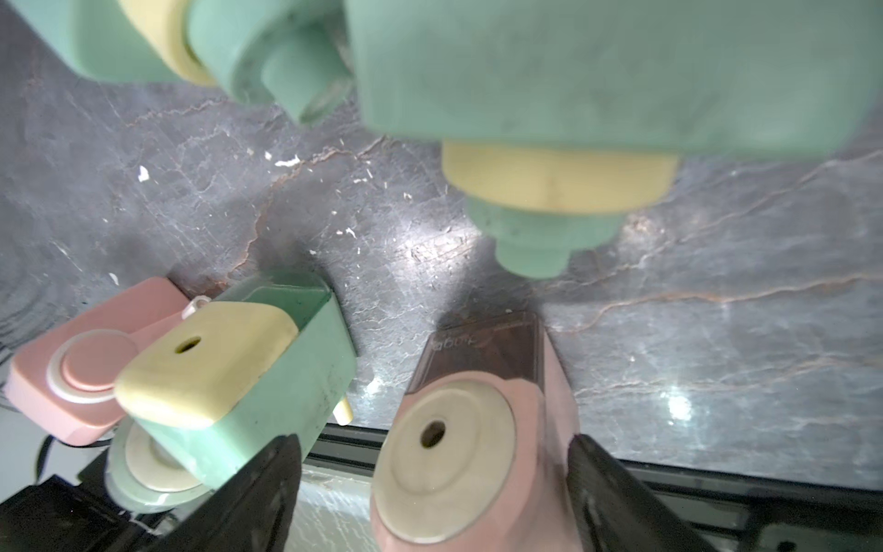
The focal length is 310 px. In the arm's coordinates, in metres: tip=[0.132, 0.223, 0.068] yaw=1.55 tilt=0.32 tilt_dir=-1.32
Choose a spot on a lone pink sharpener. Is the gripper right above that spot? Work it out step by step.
Lone pink sharpener: at (459, 454)
Going straight down, the gripper lands at: (434, 450)
Error right in the image ≈ 0.009 m
Error up in the image ≈ 0.007 m
Image right, in the arm's axes = (cos(yaw), sin(yaw)) = (cos(1.55), sin(1.55)) = (0.021, 1.000)
Image up, in the arm's axes = (-sin(yaw), cos(yaw)) = (-1.000, 0.021)
Move = error right × image right + error up × image up = 0.009 × (0.021, 1.000) + 0.007 × (-1.000, 0.021) = (-0.007, 0.009) m
Target = tip + move = (0.132, 0.223) + (-0.007, 0.009) = (0.125, 0.232) m
Length of the move = √((-0.007)² + 0.009²) = 0.011 m
Lined up (within 0.02 m)? 0.011 < 0.02, so yes
